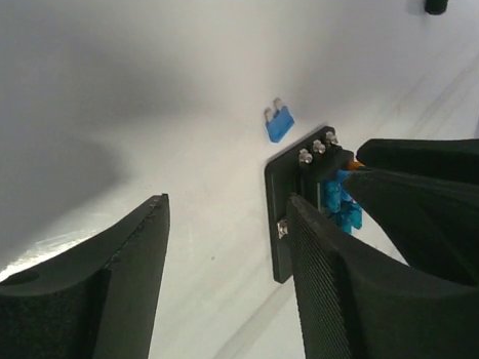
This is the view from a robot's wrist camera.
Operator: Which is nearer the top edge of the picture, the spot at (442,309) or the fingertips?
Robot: The fingertips are nearer the top of the picture than the spot at (442,309).
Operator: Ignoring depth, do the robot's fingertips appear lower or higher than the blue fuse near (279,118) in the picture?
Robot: In the picture, the robot's fingertips appear lower than the blue fuse near (279,118).
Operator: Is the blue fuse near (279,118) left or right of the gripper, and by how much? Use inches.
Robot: About 1.4 in to the right.
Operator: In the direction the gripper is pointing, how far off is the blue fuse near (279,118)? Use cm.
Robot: Around 7.5 cm to go.
